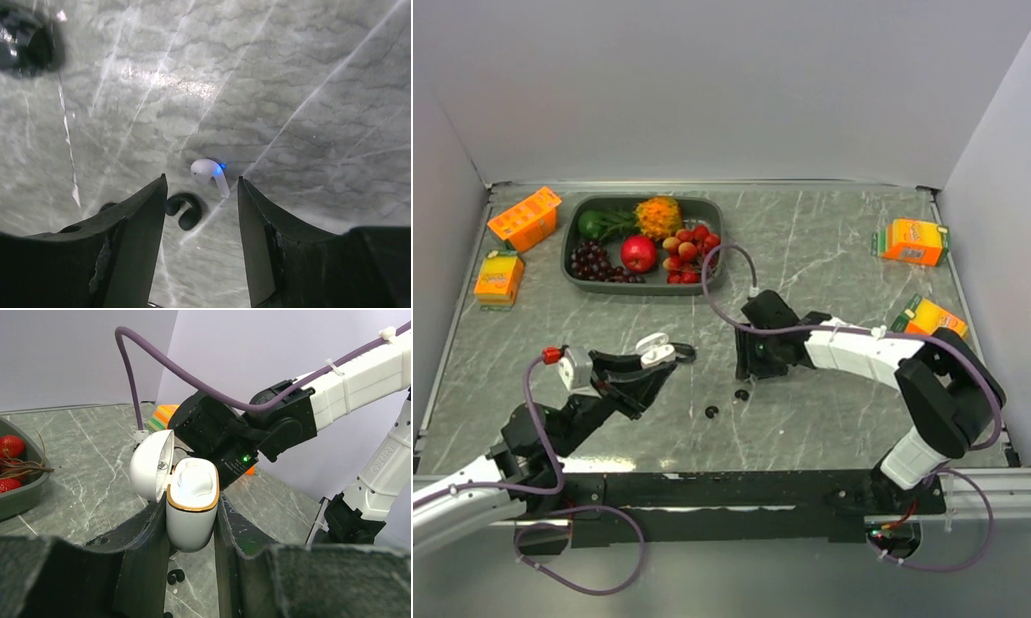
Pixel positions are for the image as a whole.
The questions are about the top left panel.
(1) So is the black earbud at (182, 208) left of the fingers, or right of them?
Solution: Left, I think.
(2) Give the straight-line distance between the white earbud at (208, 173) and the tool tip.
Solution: Distance is 1.1 cm.
